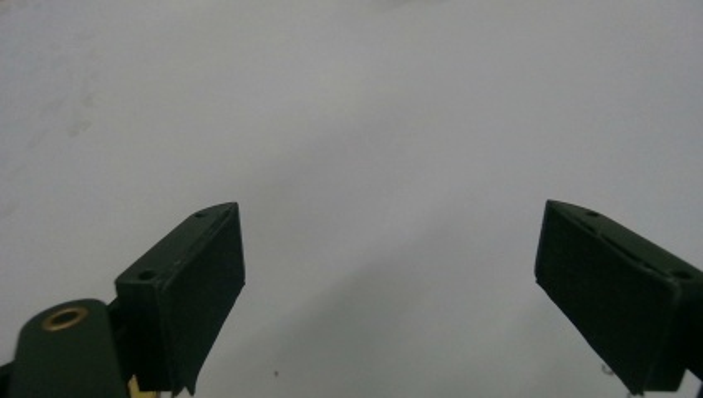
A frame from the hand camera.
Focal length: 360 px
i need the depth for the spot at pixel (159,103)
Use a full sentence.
Relative to the camera, the spot at pixel (159,103) sits at a depth of 21.0 centimetres.
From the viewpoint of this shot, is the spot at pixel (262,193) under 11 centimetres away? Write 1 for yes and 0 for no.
0
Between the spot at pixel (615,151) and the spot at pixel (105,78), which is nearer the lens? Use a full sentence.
Between the spot at pixel (105,78) and the spot at pixel (615,151), the lens is nearest to the spot at pixel (615,151).
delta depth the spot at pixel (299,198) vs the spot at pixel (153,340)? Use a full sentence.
The camera's distance to the spot at pixel (299,198) is greater than its distance to the spot at pixel (153,340) by 10.5 centimetres.
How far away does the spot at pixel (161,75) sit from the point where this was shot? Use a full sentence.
The distance between the lens and the spot at pixel (161,75) is 22.3 centimetres.
